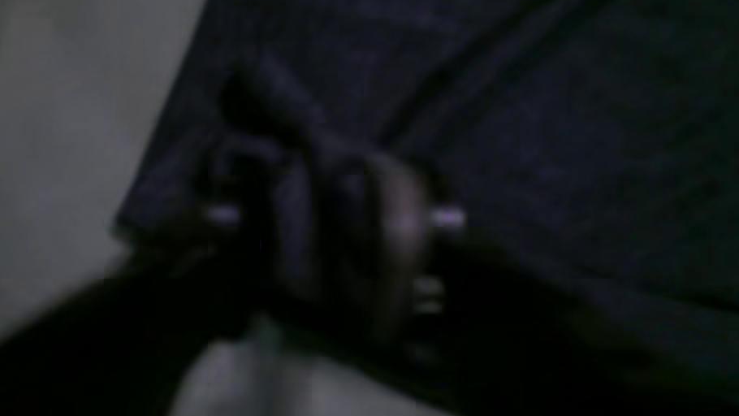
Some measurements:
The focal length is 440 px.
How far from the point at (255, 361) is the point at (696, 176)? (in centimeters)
18.2 cm
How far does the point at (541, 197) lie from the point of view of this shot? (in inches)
6.6 in
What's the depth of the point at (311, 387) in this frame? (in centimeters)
17.3 cm
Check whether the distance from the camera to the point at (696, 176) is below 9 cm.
nope
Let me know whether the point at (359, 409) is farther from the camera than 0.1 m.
yep
